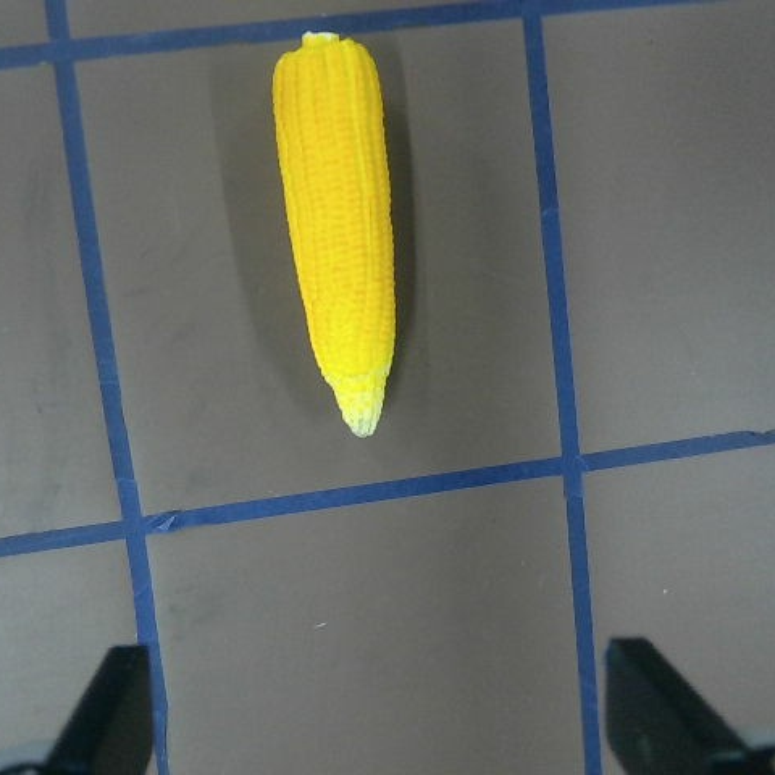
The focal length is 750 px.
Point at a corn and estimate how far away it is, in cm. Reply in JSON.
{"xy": [326, 104], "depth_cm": 33.3}
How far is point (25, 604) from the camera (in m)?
0.388
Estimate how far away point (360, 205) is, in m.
0.341
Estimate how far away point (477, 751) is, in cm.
42.1
